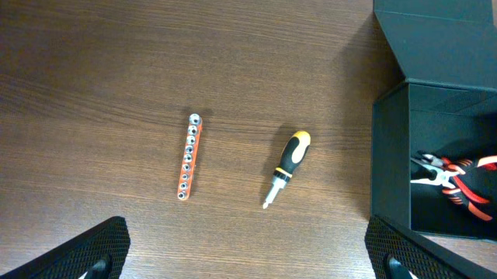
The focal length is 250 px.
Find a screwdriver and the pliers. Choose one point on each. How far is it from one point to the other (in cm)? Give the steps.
Screwdriver: at (296, 148), depth ~ 34.2 cm
Pliers: at (447, 170), depth ~ 35.4 cm
Difference across the image ~ 22.0 cm
Depth difference = 35.4 - 34.2 = 1.2 cm
Total distance = sqrt(difference across the image**2 + depth difference**2) = sqrt(22.0**2 + 1.2**2) = 22.0 cm
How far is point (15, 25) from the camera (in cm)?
39.8
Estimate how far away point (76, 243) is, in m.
0.07
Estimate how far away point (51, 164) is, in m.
0.36
